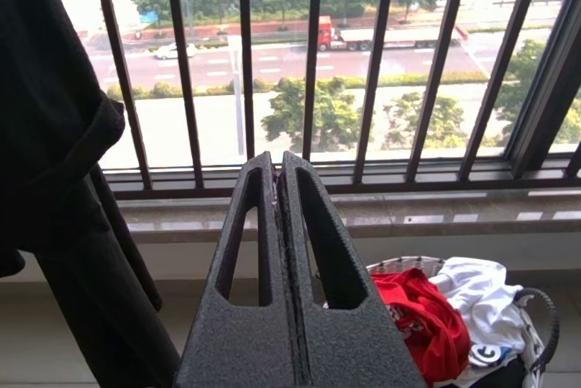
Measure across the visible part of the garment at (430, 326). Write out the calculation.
Physical size ≈ 20.3 cm
Opposite edges: (402, 271), (457, 376)
Size in the image = √((457 − 402)² + (376 − 271)²) = 119 px
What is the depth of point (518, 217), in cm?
106.4
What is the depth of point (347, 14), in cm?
86.5
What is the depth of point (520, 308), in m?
0.807
